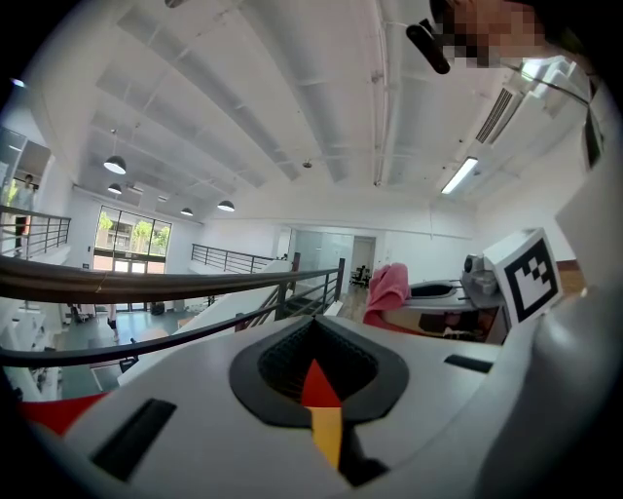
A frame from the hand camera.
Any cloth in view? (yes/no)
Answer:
Yes
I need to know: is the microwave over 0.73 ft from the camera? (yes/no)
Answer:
Not in the image
